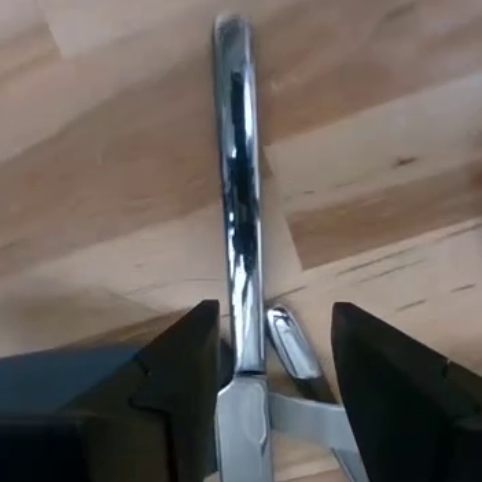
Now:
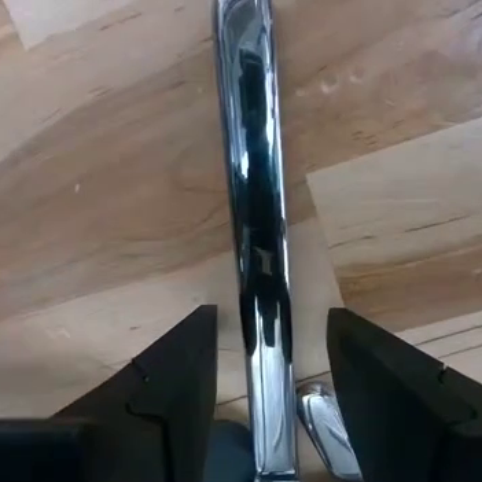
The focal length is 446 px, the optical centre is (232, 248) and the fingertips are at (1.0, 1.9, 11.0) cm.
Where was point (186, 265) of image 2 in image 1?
[178, 216]
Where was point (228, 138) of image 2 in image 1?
[220, 132]
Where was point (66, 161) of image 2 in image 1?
[91, 140]
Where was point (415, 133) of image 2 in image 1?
[338, 116]
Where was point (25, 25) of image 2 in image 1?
[63, 43]
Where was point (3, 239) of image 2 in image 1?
[41, 200]
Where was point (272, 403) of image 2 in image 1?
[249, 321]
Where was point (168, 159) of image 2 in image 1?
[167, 138]
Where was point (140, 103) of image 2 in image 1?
[147, 97]
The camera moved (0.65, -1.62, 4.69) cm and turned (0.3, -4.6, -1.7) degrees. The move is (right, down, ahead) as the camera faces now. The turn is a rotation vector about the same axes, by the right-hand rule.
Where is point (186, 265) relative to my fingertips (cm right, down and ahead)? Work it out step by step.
In image 1: (178, 216)
Lens distortion: small
With the camera's turn undone = (178, 216) rotated by (-0.3, 4.6, 1.7) degrees = (215, 217)
Parallax in y = 217 - 265 = -48 px
Pixels from centre = 217 - 248 = -31 px
Depth = (focal length * move down - pixels from centre * move ahead) / parallax = (446 * (-1.62) - (-31) * 4.69) / (-48) = (-722.52 - (-145.39)) / (-48) = -577.13 / (-48) = 12.0 cm
Right of the camera = (x - centre x) * depth / focal length = (186 - 232) * 12.0 / 446 = -1.2 cm
Down from the camera = (y - centre y) * depth / focal length = (265 - 248) * 12.0 / 446 = 0.5 cm
From the fingertips = (right, down, depth) - fingertips = (-1.2, 0.5, 12.0) - (1.0, 1.9, 11.0) = (-2.2, -1.4, 1.0) cm
Between the fingers? maybe
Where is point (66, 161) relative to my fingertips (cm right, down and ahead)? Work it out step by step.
In image 1: (91, 140)
Lens distortion: small
With the camera's turn undone = (91, 140) rotated by (-0.3, 4.6, 1.7) degrees = (133, 141)
Parallax in x = 133 - 66 = 67 px
Pixels from centre = 133 - 232 = -99 px
Depth = (focal length * move right - pixels from centre * move ahead) / parallax = (446 * 0.65 - (-99) * 4.69) / 67 = (289.9 - (-464.31)) / 67 = 754.21 / 67 = 11.3 cm
Right of the camera = (x - centre x) * depth / focal length = (66 - 232) * 11.3 / 446 = -4.2 cm
Down from the camera = (y - centre y) * depth / focal length = (161 - 248) * 11.3 / 446 = -2.2 cm
From the fingertips = (right, down, depth) - fingertips = (-4.2, -2.2, 11.3) - (1.0, 1.9, 11.0) = (-5.2, -4.1, 0.3) cm
Between the fingers? no
